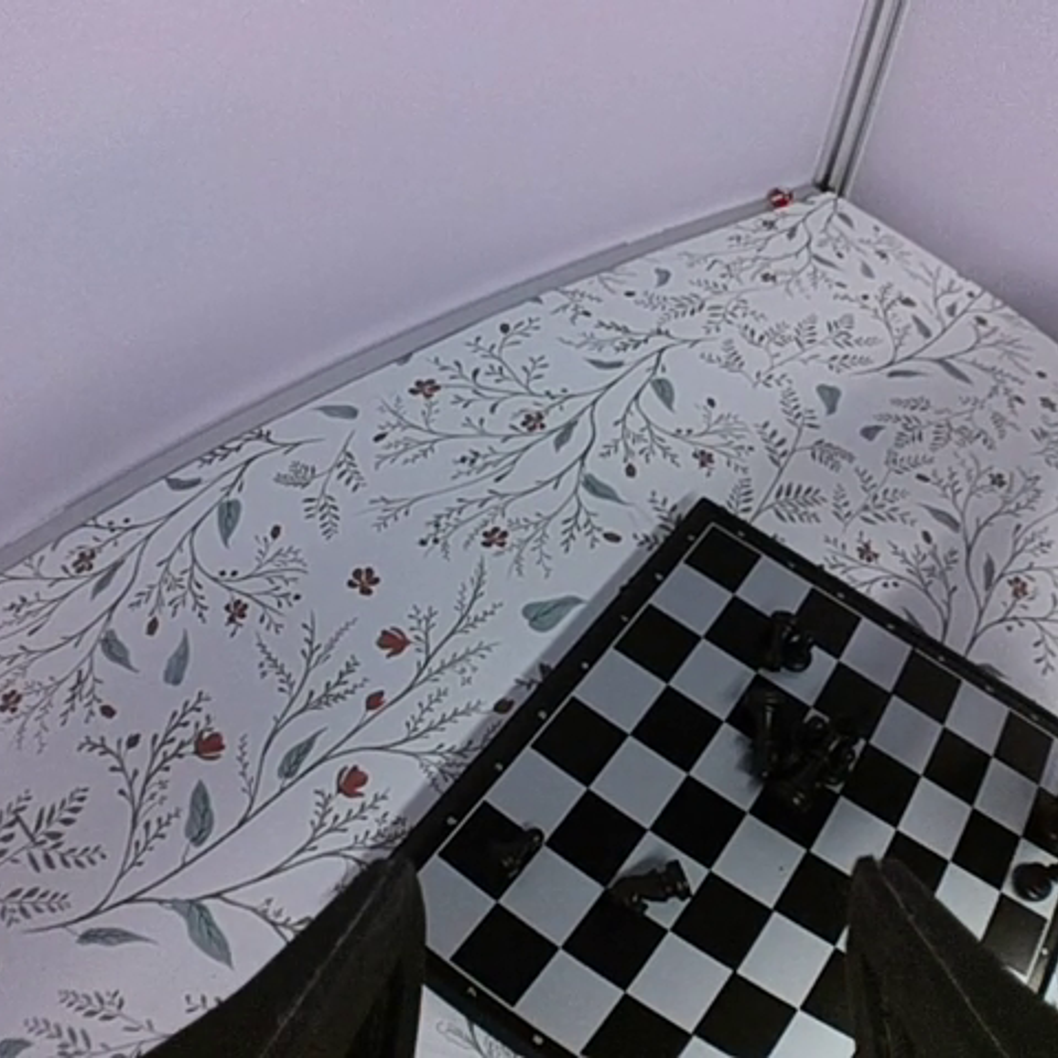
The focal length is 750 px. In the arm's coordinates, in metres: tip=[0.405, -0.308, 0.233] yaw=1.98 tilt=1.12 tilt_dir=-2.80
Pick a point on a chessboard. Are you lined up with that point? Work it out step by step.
Chessboard: pixel (635, 865)
Where the gripper would land if lowered vertically: (560, 982)
Error right in the picture ≈ 0.030 m
Error up in the picture ≈ 0.051 m
Picture right, in the arm's axes = (cos(yaw), sin(yaw)) = (cos(1.98), sin(1.98)) = (-0.398, 0.917)
Picture up, in the arm's axes = (-sin(yaw), cos(yaw)) = (-0.917, -0.398)
Move = error right · picture right + error up · picture up = 0.030 · (-0.398, 0.917) + 0.051 · (-0.917, -0.398) = (-0.059, 0.007) m
New position = tip + move = (0.405, -0.308) + (-0.059, 0.007) = (0.346, -0.301) m
Length of the move = √((-0.059)² + 0.007²) = 0.059 m
Lined up (within 0.02 m)? 0.059 ≥ 0.02, so no
